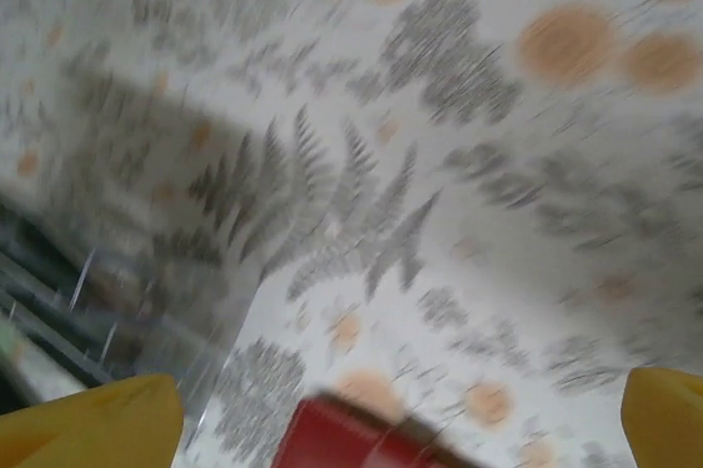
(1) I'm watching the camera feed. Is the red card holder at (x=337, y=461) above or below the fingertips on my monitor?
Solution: The red card holder at (x=337, y=461) appears below the fingertips in the image.
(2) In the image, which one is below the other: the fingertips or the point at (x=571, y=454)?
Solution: In the image, the point at (x=571, y=454) is below the fingertips.
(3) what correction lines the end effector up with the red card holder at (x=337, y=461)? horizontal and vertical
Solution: 0.025 meters left and 0.113 meters down, roughly.
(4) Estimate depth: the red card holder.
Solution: 0.206 meters or so.
